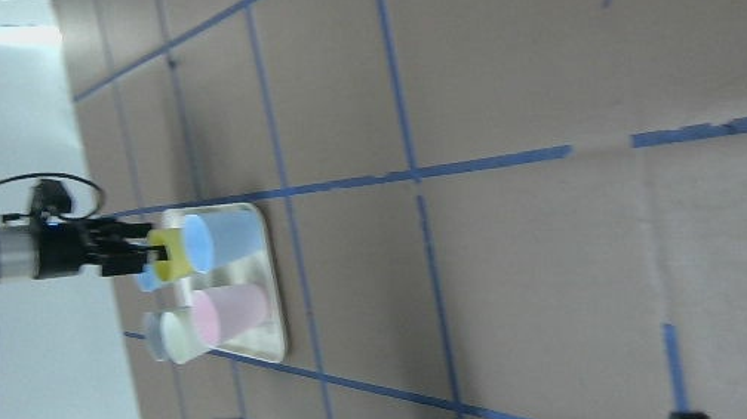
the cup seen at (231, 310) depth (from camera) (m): 0.893
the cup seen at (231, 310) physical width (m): 0.065
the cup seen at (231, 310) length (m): 0.097
